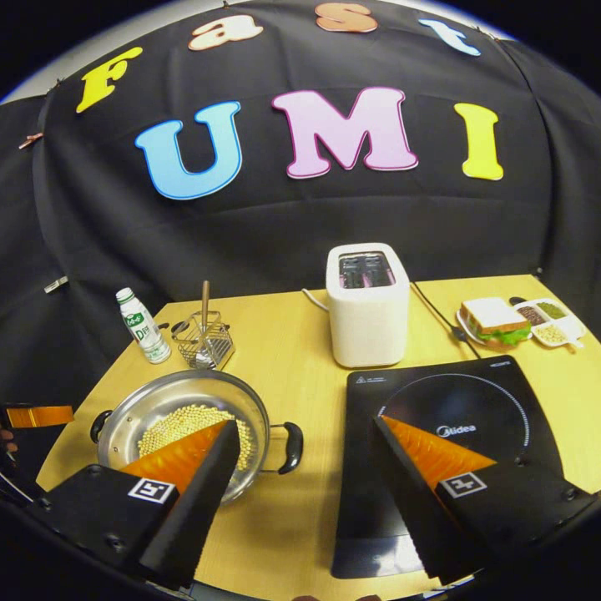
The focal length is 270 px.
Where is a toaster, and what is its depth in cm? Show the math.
Position in the image: (365, 270)
Edge pixels: (328, 308), (408, 301)
Size in the image = sqrt((408 - 328)^2 + (308 - 301)^2) = 80 px
Real size: about 12.0 cm
Distance = focal length * real size / size in the image = 270 * 12.0 / 80 = 40.5 cm
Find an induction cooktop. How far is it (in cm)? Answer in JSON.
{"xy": [469, 401], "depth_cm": 29.4}
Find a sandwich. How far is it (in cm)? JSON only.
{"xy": [495, 322], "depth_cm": 40.6}
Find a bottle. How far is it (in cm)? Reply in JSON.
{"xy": [154, 345], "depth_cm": 53.6}
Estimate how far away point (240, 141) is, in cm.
59.4
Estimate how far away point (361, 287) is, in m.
0.39
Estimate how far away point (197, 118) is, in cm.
53.2
